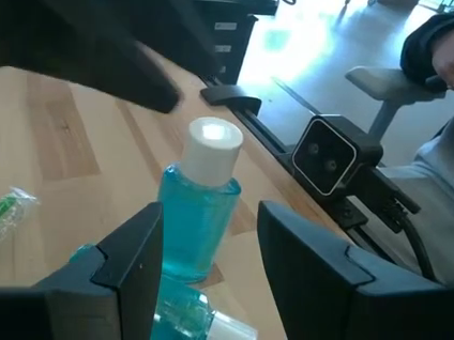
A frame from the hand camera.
With image rows numbered from the top starting at zero, is the row number of the bottle at 198,195 smaller than that of the white cap at 215,136? No
Measuring distance in pixels from the image's bottom edge, which of the white cap at 215,136 or the bottle at 198,195 is closer? The bottle
